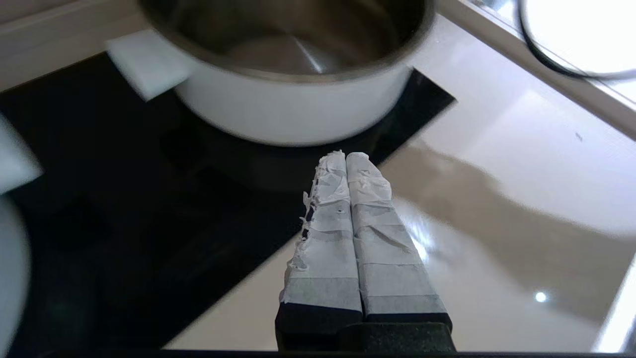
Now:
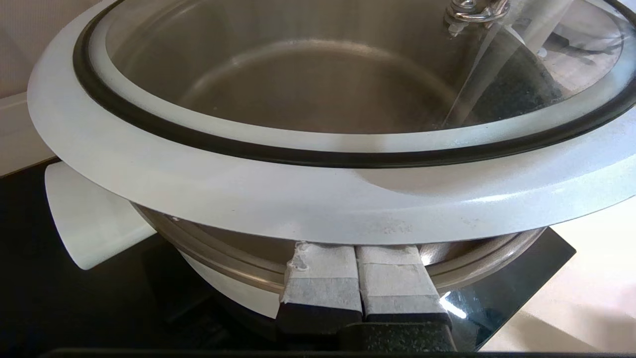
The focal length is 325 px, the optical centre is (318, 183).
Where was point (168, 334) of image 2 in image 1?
[191, 167]
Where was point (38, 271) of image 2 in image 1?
[85, 140]
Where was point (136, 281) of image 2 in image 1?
[161, 140]
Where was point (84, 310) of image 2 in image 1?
[127, 159]
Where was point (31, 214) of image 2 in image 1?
[64, 106]
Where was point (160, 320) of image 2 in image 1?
[184, 160]
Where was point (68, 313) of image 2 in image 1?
[116, 161]
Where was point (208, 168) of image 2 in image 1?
out of view
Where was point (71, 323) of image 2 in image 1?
[121, 167]
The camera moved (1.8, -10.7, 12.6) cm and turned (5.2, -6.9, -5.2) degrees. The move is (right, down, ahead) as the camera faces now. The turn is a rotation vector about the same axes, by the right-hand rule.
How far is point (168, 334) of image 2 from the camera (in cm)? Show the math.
Match in image 1: (191, 167)
Lens distortion: small
Corrected for the turn = (191, 167) rotated by (-5.2, 6.9, 5.2) degrees = (235, 187)
Parallax in y = 187 - 334 = -147 px
Pixels from centre = 187 - 183 = 4 px
Depth = (focal length × move down - pixels from centre × move ahead) / parallax = (325 × (-10.7) - 4 × 12.6) / (-147) = (-3477.5 - 50.4) / (-147) = -3527.9 / (-147) = 24.0 cm
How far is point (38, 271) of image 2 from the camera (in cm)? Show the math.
Match in image 1: (85, 140)
Lens distortion: small
Corrected for the turn = (85, 140) rotated by (-5.2, 6.9, 5.2) degrees = (145, 154)
Parallax in y = 154 - 271 = -117 px
Pixels from centre = 154 - 183 = -29 px
Depth = (focal length × move down - pixels from centre × move ahead) / parallax = (325 × (-10.7) - (-29) × 12.6) / (-117) = (-3477.5 - (-365.4)) / (-117) = -3112.1 / (-117) = 26.6 cm
